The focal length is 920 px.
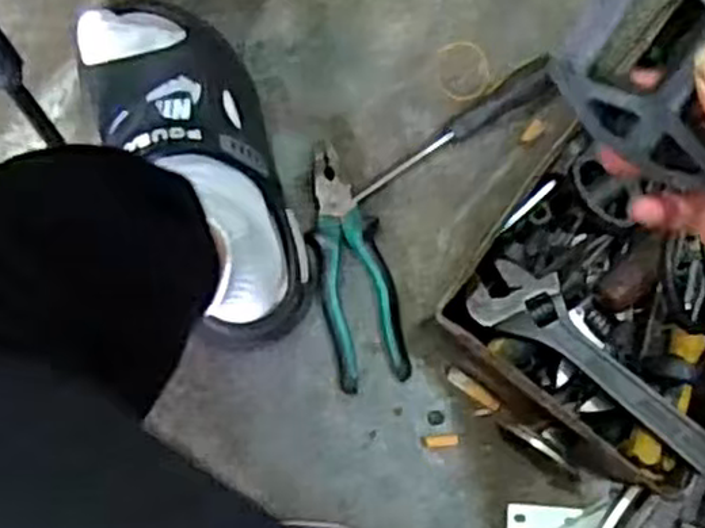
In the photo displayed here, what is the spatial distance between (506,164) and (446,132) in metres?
0.055

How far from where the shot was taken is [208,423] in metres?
0.694

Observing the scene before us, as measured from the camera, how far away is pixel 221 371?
70.2 cm

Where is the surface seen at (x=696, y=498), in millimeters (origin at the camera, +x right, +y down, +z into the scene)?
(270, 185, 715)

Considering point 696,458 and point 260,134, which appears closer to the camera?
point 696,458

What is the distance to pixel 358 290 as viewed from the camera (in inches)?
28.37

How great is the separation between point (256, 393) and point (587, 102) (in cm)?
40.2

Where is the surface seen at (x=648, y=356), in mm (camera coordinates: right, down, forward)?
(207, 65, 636)

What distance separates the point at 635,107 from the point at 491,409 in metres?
0.385

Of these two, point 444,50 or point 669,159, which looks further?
point 444,50

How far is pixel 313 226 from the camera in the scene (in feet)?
2.336

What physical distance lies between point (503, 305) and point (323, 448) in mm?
182

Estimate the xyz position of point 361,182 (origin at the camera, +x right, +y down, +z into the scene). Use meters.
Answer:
(0.007, -0.065, 0.729)

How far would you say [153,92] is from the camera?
0.655 meters

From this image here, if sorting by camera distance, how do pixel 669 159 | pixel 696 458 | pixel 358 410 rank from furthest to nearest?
pixel 358 410, pixel 696 458, pixel 669 159

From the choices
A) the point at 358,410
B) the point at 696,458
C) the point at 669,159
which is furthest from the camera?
the point at 358,410

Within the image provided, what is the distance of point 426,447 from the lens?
0.711 m

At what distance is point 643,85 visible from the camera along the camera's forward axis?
1.267 feet

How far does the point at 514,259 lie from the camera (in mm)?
651

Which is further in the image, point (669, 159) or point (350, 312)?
point (350, 312)

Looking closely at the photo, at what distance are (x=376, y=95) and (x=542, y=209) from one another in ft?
0.547

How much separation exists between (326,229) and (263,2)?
0.634 feet

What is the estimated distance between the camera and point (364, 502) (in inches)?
27.57
